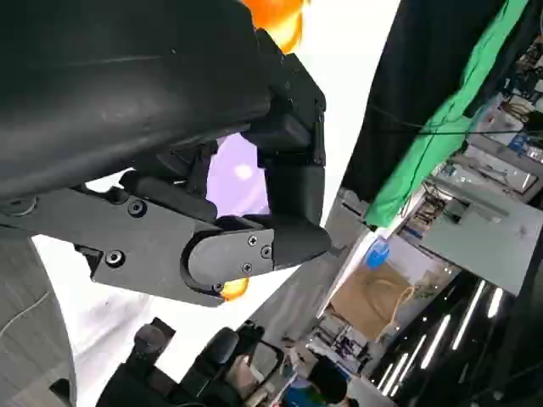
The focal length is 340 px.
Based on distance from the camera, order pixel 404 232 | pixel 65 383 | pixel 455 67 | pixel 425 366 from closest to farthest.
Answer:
pixel 65 383
pixel 455 67
pixel 425 366
pixel 404 232

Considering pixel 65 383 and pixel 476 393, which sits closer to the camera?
pixel 65 383

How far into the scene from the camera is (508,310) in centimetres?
372.7

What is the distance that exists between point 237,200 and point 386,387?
4780mm

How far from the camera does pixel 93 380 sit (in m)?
0.374

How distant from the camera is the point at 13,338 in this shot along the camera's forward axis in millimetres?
1057

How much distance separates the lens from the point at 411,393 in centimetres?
414.1

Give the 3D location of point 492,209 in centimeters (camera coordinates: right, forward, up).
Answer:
(85.1, 130.1, -1.7)

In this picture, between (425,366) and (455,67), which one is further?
(425,366)

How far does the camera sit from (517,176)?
4.646 metres

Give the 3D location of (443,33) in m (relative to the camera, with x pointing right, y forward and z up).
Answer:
(0.302, 0.597, 0.311)

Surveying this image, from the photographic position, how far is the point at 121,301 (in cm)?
33.8

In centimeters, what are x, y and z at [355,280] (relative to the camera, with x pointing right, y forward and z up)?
(33.5, 140.1, -31.8)

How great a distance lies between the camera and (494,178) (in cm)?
482.2

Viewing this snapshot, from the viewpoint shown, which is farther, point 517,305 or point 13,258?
point 517,305

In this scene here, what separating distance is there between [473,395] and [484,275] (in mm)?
3234

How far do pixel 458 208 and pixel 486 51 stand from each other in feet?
2.949

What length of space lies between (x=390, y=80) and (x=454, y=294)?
15.080 ft

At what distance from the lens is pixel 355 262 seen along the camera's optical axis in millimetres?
1275

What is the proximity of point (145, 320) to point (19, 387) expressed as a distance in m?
1.228

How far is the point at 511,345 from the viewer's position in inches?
132.50

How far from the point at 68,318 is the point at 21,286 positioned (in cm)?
91.3

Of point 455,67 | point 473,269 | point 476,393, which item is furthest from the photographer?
point 476,393
